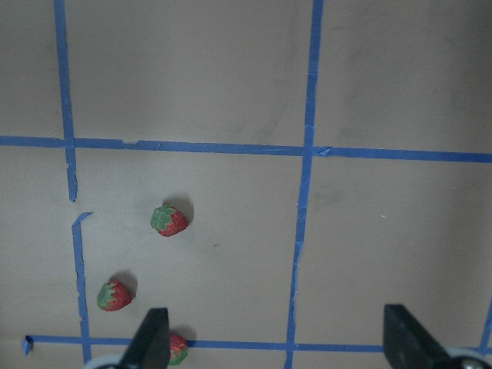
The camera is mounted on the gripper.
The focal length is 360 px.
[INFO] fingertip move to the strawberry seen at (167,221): 9.3 centimetres left; 0.2 centimetres up; 19.6 centimetres forward
